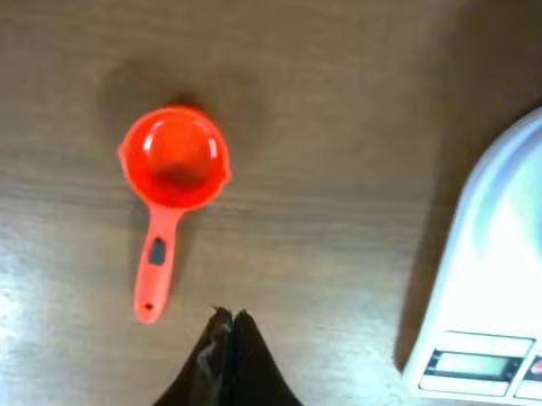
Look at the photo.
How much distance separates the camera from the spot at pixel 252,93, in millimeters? ~224 mm
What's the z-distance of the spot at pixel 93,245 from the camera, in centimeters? ~23.6 cm
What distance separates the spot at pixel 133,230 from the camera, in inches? ~9.3 in
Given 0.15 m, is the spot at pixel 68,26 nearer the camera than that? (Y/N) N
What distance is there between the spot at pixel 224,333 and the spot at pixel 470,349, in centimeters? ~25.0 cm
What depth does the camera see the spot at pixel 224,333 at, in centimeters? ~7.7 cm
